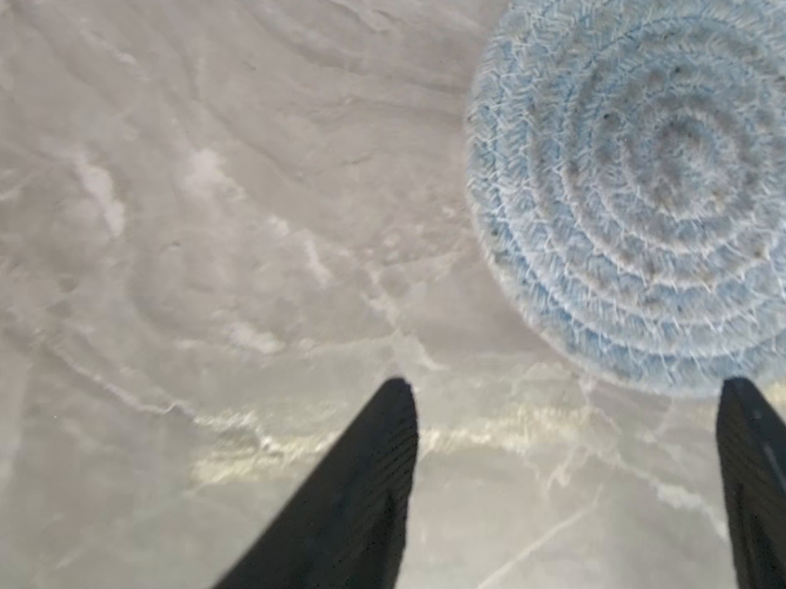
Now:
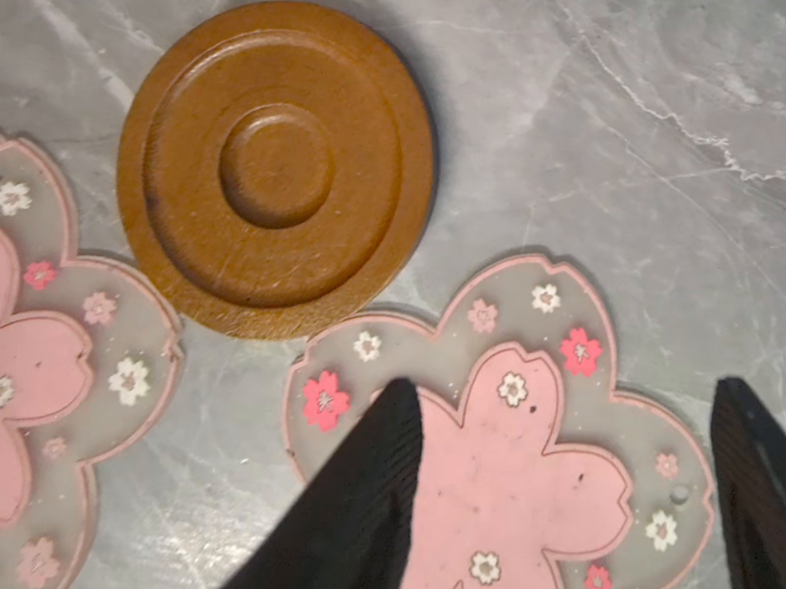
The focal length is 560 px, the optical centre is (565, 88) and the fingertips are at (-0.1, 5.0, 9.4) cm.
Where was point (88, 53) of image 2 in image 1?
out of view
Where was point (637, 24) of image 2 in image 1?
[102, 296]
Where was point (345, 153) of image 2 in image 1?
out of view
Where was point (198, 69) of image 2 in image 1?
out of view
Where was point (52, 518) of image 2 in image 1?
out of view
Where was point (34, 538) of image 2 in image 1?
out of view
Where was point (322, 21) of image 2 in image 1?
out of view
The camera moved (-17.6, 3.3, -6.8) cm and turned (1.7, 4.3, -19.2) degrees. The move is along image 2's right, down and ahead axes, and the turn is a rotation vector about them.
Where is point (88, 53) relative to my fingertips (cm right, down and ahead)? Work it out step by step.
In image 1: out of view, so can't triangulate
Depth ≈ 20.8 cm
Right of the camera = (x − centre x) × depth / focal length = (88 − 565) × 20.8 / 560 = -17.7 cm
Down from the camera = (y − centre y) × depth / focal length = (53 − 88) × 20.8 / 560 = -1.3 cm
Offset = (right, down, depth) − fingertips = (-17.7, -1.3, 20.8) − (-0.1, 5.0, 9.4) = (-17.6, -6.3, 11.4) cm
Between the fingers? no
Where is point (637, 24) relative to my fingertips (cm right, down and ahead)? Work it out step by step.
In image 1: (102, 296)
Lens distortion: small
Without the rotation = (102, 296) rotated by (-1.7, -4.3, 19.2) degrees = (-28, 145)
Parallax in x = -28 − 637 = -665 px
Pixels from centre = -28 − 565 = -593 px
Depth = (focal length × move right − pixels from centre × move ahead) / parallax = (560 × (-17.6) − (-593) × (-6.8)) / (-665) = (-9856 − 4032.4) / (-665) = -13888.4 / (-665) = 20.9 cm
Right of the camera ≈ 2.7 cm
Down from the camera ≈ -2.2 cm
Offset = (right, down, depth) − fingertips = (2.7, -2.2, 20.9) − (-0.1, 5.0, 9.4) = (2.8, -7.2, 11.5) cm
Between the fingers? no
